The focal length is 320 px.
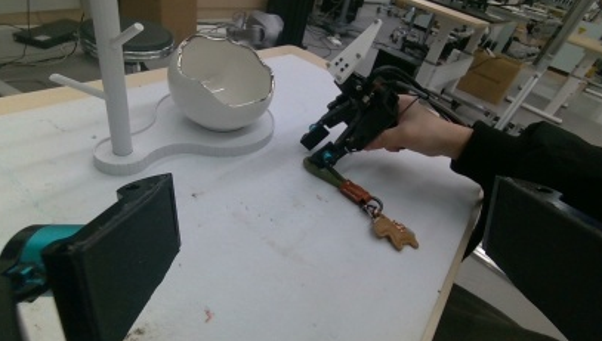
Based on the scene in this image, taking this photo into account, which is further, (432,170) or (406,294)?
(432,170)

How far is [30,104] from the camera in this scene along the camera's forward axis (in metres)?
0.41

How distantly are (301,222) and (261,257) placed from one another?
67mm

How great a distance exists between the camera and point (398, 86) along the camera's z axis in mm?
407

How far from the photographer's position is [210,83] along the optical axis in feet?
1.50

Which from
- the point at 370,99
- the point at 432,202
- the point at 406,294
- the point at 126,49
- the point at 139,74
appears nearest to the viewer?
the point at 406,294

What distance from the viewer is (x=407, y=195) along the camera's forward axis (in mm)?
443

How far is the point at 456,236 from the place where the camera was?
0.40m

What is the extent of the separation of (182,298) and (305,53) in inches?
28.19

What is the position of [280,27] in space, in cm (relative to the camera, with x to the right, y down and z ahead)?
(-15.6, -108.5, 241.7)

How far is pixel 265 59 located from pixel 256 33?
187.7cm

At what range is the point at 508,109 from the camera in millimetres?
1997

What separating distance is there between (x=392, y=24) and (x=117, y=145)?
470.3 cm

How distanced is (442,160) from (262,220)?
356 millimetres

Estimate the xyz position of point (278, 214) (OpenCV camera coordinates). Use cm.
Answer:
(-2.5, 4.9, 35.8)

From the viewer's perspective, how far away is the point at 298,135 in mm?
500

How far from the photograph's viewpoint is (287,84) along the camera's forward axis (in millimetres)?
644

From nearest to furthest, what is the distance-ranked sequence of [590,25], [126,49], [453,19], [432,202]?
[432,202]
[126,49]
[453,19]
[590,25]

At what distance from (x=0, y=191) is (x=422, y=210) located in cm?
46.0

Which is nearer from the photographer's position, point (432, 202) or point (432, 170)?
point (432, 202)

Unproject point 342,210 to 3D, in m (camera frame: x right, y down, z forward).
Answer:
(0.050, 0.048, 0.388)

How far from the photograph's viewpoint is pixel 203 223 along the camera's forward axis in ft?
1.06

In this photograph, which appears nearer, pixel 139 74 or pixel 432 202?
pixel 432 202
